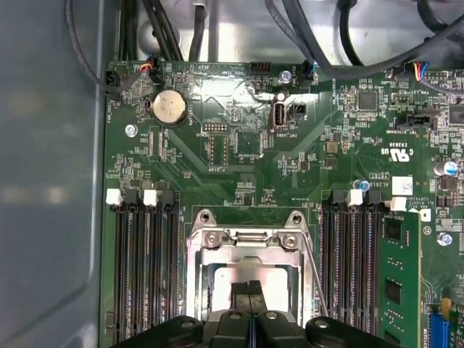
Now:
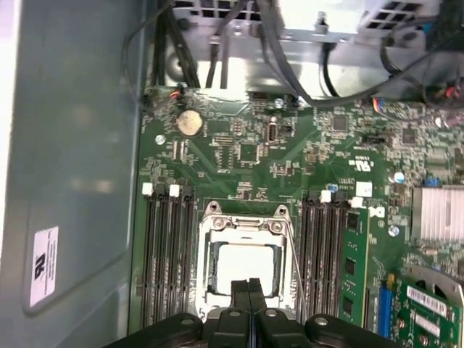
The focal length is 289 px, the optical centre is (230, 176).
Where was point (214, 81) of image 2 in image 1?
[200, 54]
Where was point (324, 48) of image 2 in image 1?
[340, 5]
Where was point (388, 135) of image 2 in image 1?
[431, 114]
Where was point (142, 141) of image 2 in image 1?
[108, 133]
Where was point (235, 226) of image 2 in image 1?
[234, 242]
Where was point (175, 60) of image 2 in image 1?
[149, 29]
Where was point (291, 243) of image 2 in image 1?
[310, 261]
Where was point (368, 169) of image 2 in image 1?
[407, 159]
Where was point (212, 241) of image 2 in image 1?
[204, 263]
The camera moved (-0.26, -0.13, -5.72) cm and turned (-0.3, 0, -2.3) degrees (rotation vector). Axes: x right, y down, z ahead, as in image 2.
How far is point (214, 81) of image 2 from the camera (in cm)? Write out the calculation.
Match in image 1: (200, 54)
Lens distortion: small
With the camera's turn undone = (200, 54) rotated by (0.3, 0, 2.3) degrees = (205, 51)
Disparity in y = 51 - 81 = -30 px
Pixels from centre = 51 - 176 = -125 px
Depth = (focal length * move down - pixels from centre * move ahead) / disparity = (289 * (-0.13) - (-125) * (-5.72)) / (-30) = (-37.57 - 715) / (-30) = -752.57 / (-30) = 25.1 cm
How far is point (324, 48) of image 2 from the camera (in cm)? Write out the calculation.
Match in image 1: (340, 5)
Lens distortion: small
With the camera's turn undone = (340, 5) rotated by (0.3, 0, 2.3) degrees = (347, 8)
Disparity in y = 8 - 48 = -40 px
Pixels from centre = 8 - 176 = -168 px
Depth = (focal length * move down - pixels from centre * move ahead) / disparity = (289 * (-0.13) - (-168) * (-5.72)) / (-40) = (-37.57 - 960.96) / (-40) = -998.53 / (-40) = 25.0 cm
